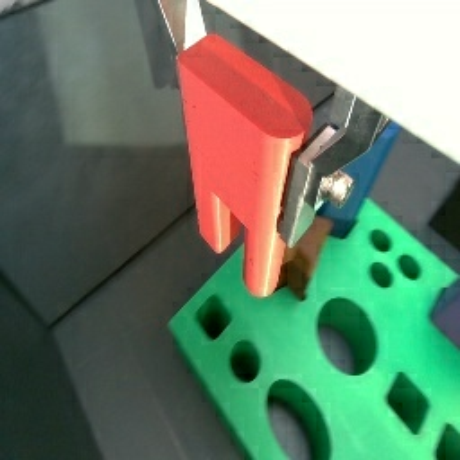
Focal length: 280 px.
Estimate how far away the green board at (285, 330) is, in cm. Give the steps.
Physical span ≈ 23.1 cm
Edge pixels: (173, 330), (437, 330)
Apparent span = 437 - 173 = 264 px
Distance = focal length * physical span / apparent span = 280 * 23.1 / 264 = 24.5 cm
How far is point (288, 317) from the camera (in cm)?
25.0
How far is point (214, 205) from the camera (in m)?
0.169
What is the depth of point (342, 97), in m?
0.096
